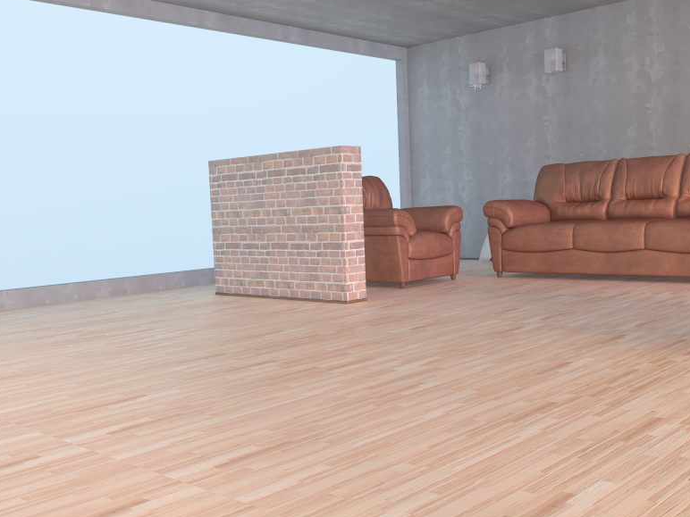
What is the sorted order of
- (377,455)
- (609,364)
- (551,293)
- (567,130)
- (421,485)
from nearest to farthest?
(421,485) < (377,455) < (609,364) < (551,293) < (567,130)

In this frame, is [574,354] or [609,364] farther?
[574,354]

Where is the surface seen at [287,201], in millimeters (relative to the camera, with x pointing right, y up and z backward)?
(-412, 407, -5658)

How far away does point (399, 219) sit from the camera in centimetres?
606

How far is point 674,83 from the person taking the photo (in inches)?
291

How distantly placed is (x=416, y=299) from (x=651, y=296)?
4.93ft

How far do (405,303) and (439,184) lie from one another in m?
4.17

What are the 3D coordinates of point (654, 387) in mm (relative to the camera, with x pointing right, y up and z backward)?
(1044, -435, -2692)

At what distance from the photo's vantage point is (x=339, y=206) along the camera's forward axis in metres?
5.32

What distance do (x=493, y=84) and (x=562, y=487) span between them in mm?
7337

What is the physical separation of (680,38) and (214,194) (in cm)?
446

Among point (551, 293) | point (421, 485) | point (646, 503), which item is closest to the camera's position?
point (646, 503)

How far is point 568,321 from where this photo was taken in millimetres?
4181

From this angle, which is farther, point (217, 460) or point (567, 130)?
point (567, 130)

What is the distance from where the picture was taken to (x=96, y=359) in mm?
3611

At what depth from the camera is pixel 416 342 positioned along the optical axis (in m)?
3.74

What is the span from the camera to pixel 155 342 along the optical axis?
159 inches

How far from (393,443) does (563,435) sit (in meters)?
0.47

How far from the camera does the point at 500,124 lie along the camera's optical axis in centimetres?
861

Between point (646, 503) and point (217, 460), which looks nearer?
point (646, 503)

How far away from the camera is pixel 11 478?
1973mm

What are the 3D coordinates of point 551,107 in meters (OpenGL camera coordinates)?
(2.11, 1.54, -8.20)

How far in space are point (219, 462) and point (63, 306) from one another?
4208mm
